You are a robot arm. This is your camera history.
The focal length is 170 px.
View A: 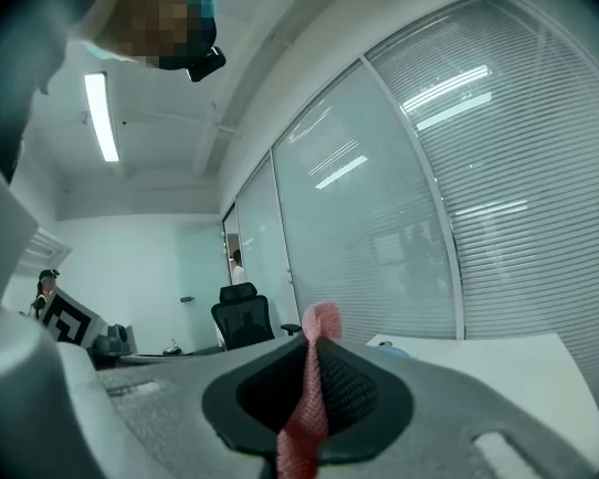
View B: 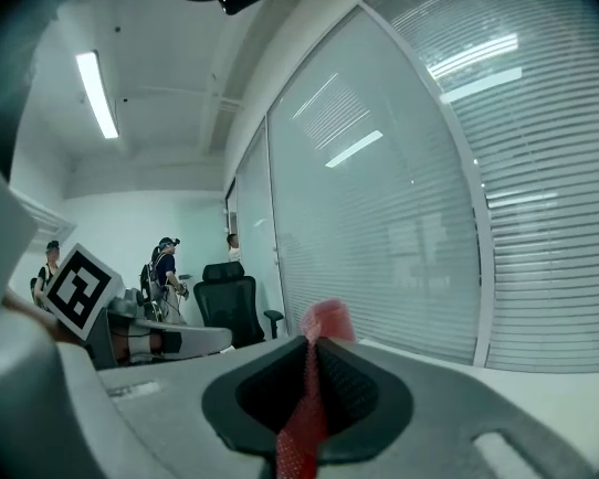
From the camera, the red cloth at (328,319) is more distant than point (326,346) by 0.02 m.
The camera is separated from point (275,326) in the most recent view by 1.15 m.
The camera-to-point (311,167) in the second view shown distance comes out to 0.87 m.
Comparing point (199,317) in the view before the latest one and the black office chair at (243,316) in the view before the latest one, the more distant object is point (199,317) in the view before the latest one.
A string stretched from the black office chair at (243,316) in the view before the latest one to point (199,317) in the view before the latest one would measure 1.76 m.
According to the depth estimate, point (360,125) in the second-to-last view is 0.84 m from the camera.
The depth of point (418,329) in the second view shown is 0.42 m.
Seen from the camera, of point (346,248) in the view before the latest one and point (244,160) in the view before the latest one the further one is point (244,160) in the view before the latest one.
